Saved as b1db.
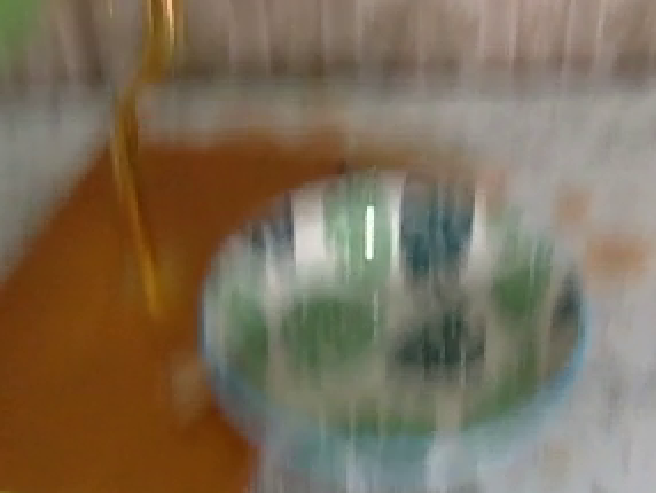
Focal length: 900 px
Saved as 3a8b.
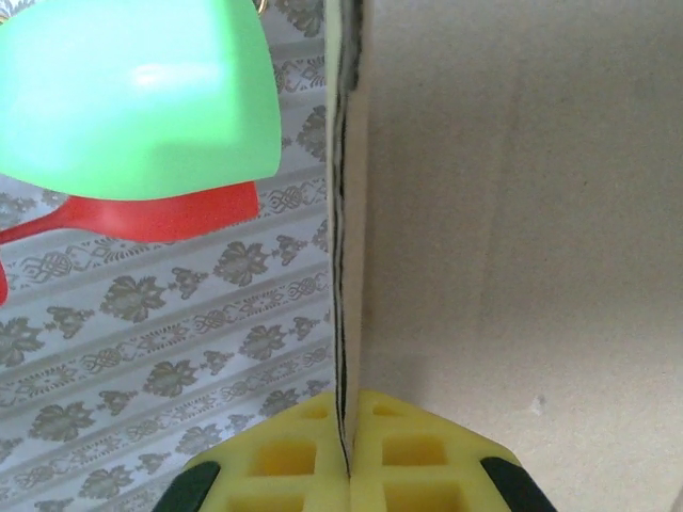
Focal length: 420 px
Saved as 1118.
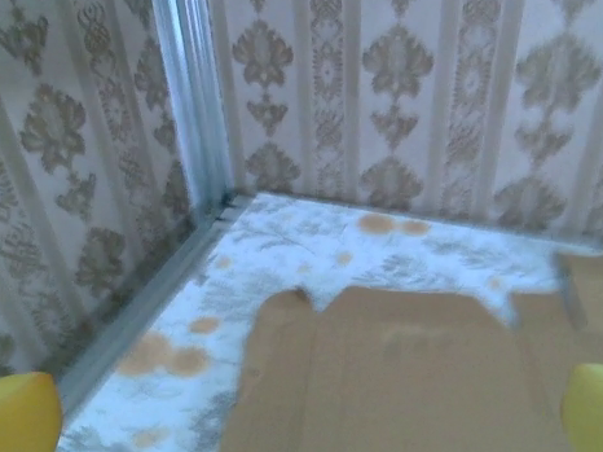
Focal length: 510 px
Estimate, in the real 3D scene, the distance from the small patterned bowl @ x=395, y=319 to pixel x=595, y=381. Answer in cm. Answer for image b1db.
7.8

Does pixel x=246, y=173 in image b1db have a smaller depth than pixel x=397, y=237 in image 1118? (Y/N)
Y

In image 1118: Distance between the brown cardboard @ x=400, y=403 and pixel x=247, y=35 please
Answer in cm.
37.9

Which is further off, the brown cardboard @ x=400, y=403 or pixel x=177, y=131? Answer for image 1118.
pixel x=177, y=131

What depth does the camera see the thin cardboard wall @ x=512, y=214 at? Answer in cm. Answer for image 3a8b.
11.1

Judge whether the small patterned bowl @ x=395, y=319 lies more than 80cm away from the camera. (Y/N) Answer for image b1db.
N

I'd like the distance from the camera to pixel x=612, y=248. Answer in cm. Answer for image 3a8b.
12.5

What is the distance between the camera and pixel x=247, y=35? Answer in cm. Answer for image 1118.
51.5

